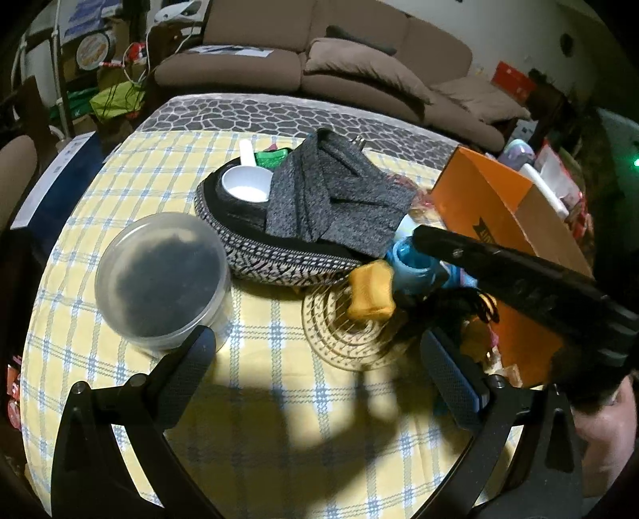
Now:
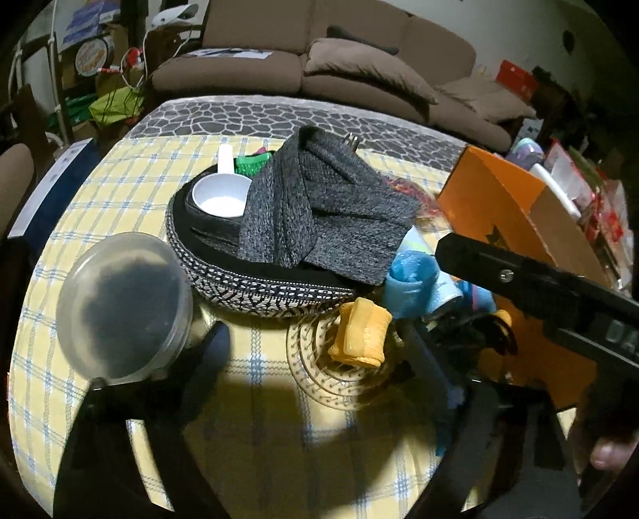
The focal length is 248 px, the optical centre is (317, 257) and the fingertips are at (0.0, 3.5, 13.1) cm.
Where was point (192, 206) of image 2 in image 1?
[223, 192]
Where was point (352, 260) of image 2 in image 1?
[361, 237]
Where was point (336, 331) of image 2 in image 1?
[345, 298]
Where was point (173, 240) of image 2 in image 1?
[208, 220]
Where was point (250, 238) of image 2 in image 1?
[277, 219]
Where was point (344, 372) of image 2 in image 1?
[352, 336]
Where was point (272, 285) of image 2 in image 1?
[298, 255]
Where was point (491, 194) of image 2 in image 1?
[479, 191]
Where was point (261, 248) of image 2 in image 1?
[286, 227]
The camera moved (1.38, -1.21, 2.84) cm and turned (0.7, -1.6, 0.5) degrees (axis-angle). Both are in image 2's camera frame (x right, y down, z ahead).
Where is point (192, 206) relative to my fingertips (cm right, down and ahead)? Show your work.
Same point in image 1: (223, 192)
Lens distortion: too large to triangulate
Depth ~ 13.3 cm
Right of the camera ~ -7.5 cm
Down from the camera ~ -3.1 cm
Offset = (right, down, depth) - fingertips = (-7.5, -3.1, 13.3) - (0.0, 3.5, 13.1) = (-7.5, -6.6, 0.2) cm
Between the fingers? no
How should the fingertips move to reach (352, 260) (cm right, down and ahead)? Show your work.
Same point in image 1: (361, 237)
Lens distortion: small
With the camera's turn undone = (361, 237) rotated by (-0.7, 1.6, -0.5) degrees = (368, 240)
Shift in y = 240 - 260 = -20 px
Pixels from centre = 240 - 257 = -17 px
Depth = (focal length * move down - pixels from centre * move ahead) / shift = (248 * (-1.21) - (-17) * 2.84) / (-20) = (-300.08 - (-48.28)) / (-20) = -251.8 / (-20) = 12.6 cm
Right of the camera = (x - centre x) * depth / focal length = (352 - 317) * 12.6 / 248 = 1.8 cm
Down from the camera = (y - centre y) * depth / focal length = (260 - 257) * 12.6 / 248 = 0.2 cm
Offset = (right, down, depth) - fingertips = (1.8, 0.2, 12.6) - (0.0, 3.5, 13.1) = (1.8, -3.3, -0.5) cm
Between the fingers? no
